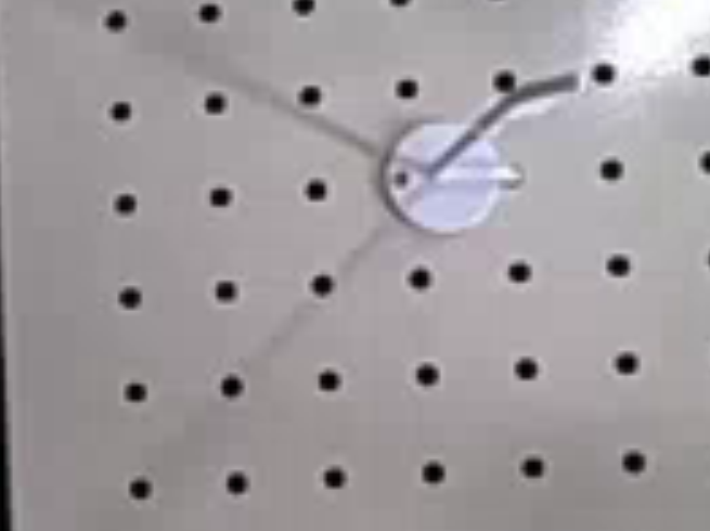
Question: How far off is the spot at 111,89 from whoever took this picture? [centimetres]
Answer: 36.3cm

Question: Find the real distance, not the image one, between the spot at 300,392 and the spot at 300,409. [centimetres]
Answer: 0.5cm

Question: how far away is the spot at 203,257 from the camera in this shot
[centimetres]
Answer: 35.7cm

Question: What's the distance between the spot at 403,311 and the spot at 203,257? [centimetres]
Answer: 6.2cm

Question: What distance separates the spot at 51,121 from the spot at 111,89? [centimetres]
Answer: 2.1cm

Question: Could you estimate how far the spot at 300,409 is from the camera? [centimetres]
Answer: 35.2cm

